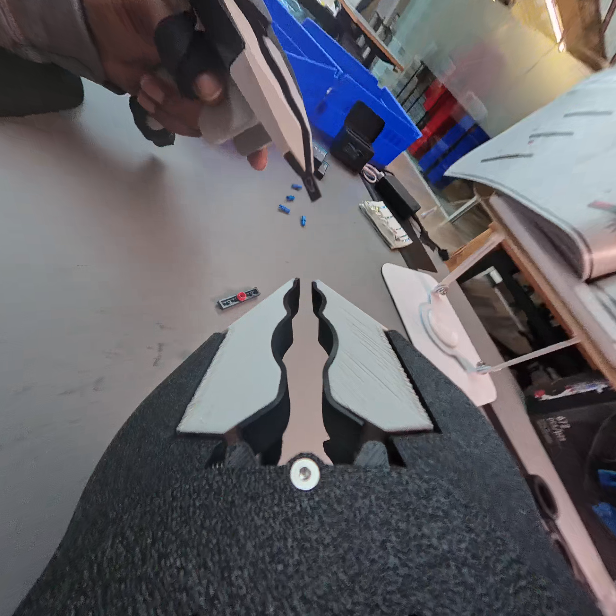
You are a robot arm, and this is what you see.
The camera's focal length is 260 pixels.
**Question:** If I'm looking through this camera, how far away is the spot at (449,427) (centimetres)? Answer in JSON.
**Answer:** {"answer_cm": 6.5}

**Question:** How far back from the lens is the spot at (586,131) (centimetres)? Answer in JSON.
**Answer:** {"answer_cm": 26.5}

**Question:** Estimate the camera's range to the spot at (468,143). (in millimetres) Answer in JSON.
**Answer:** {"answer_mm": 3774}

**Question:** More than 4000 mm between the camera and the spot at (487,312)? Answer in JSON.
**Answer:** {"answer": false}

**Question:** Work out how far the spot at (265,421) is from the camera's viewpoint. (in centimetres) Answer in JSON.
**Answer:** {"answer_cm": 6.8}

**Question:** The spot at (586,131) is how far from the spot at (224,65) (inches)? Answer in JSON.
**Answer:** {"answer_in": 14.0}

